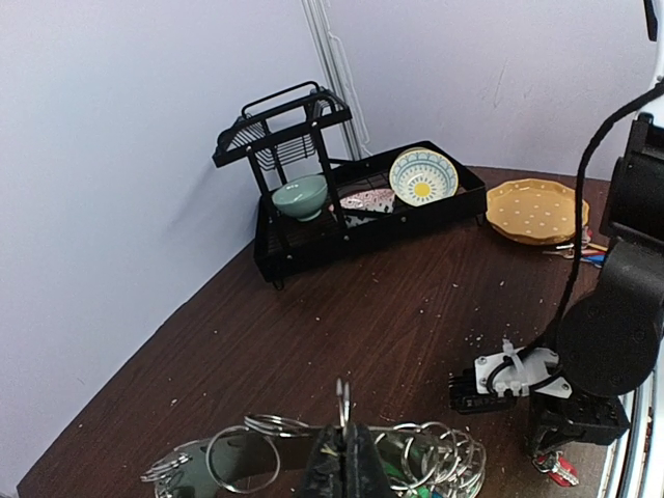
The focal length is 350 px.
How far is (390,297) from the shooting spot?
0.504 meters

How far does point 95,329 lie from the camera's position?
49.4cm

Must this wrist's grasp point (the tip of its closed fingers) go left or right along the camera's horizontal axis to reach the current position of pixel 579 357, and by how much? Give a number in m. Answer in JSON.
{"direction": "right", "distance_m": 0.122}

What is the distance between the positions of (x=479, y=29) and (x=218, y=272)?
752 millimetres

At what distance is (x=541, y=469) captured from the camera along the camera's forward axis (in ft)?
0.844

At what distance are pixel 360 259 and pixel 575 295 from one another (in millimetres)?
346

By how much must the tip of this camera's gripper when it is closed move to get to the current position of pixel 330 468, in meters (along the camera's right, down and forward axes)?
(-0.004, -0.005, -0.024)

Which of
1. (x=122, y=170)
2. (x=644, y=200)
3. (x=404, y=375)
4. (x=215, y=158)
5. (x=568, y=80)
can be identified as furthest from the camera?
(x=568, y=80)

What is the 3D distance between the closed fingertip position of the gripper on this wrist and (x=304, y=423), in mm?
316

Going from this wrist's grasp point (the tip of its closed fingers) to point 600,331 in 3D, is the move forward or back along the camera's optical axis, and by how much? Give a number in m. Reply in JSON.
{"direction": "forward", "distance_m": 0.044}

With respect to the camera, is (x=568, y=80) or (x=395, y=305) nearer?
(x=395, y=305)

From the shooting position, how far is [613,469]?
227mm

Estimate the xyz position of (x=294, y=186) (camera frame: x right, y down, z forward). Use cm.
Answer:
(-10.0, -15.2, 71.0)

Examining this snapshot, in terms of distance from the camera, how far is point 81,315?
470mm

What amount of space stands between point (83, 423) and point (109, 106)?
1.765ft

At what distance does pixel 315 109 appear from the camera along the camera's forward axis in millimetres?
509

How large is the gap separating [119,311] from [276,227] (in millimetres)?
325

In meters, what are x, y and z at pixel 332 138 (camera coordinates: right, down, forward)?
(-0.027, -0.336, 0.932)

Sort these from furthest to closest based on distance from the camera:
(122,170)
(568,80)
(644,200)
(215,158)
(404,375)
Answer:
(568,80)
(122,170)
(215,158)
(404,375)
(644,200)

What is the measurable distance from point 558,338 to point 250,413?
14.60 inches

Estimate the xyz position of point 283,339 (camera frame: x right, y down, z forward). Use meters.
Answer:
(-0.085, 0.116, 0.492)

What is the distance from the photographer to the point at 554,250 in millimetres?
476

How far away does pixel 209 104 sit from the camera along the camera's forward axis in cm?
60.9

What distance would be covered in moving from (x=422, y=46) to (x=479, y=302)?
1.968 feet

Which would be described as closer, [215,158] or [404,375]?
[404,375]

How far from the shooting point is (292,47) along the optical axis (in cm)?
74.5
